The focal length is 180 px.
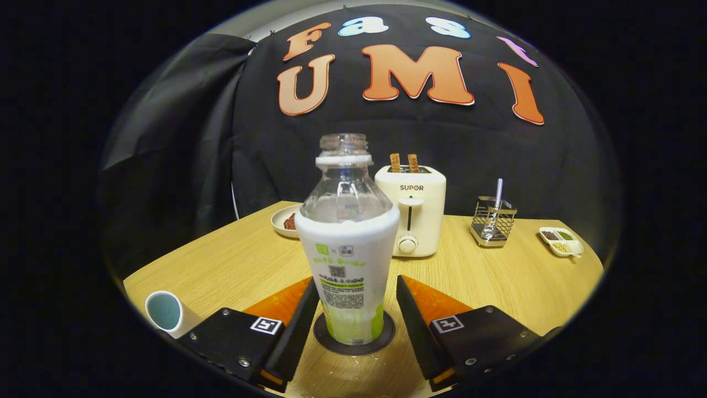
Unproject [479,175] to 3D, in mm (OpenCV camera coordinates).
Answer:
(334, -97, 413)

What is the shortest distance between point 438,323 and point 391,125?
1.673 ft

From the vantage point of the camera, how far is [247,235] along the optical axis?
365mm

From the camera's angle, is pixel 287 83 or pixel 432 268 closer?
pixel 432 268

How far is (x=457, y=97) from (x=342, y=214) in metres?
0.523

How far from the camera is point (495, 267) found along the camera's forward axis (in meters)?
0.207

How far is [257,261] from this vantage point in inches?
10.63

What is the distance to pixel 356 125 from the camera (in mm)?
489

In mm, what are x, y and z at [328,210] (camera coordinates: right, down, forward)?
(-13, 2, 77)

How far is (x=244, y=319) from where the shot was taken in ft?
0.197

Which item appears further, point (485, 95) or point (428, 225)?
point (485, 95)

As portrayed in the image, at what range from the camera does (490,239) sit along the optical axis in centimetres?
26.3

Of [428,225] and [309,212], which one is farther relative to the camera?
[428,225]

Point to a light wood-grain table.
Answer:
(496, 282)

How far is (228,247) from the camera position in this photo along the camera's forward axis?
1.011ft

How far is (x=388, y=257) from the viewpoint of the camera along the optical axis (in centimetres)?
8.9

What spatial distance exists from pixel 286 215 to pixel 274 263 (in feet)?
0.748

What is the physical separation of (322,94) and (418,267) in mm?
621
